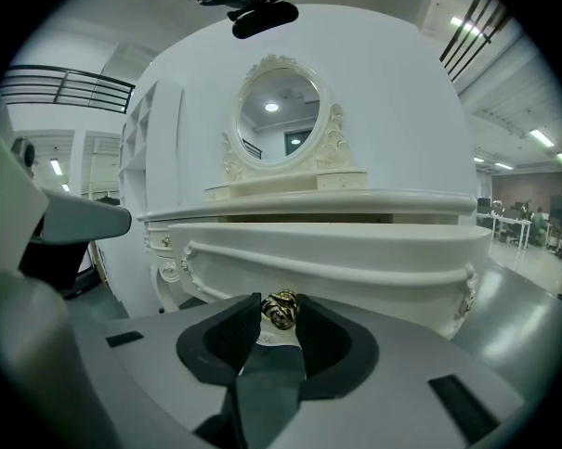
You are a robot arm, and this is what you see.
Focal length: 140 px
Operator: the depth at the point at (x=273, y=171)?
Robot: 62.2 cm.
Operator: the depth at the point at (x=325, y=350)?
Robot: 6.4 cm.
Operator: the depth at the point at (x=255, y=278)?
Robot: 12.2 cm.
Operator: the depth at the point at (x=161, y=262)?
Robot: 39.2 cm.
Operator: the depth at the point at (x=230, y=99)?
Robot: 63.9 cm.
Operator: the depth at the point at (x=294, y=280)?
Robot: 11.0 cm.
